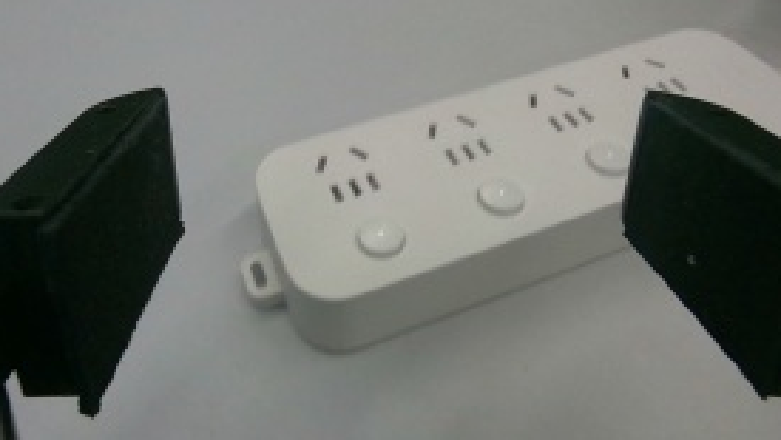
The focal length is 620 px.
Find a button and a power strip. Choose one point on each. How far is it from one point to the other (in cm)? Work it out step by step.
Button: pixel (501, 197), depth ~ 20.0 cm
Power strip: pixel (438, 205), depth ~ 20.0 cm
Gap across the image ~ 2.0 cm
Depth gap = 20.0 - 20.0 = 0.0 cm
Distance = sqrt(gap across the image**2 + depth gap**2) = sqrt(2.0**2 + 0.0**2) = 2.0 cm
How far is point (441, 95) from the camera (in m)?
0.285
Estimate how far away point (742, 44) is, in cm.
30.2
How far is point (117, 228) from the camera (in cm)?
8.6
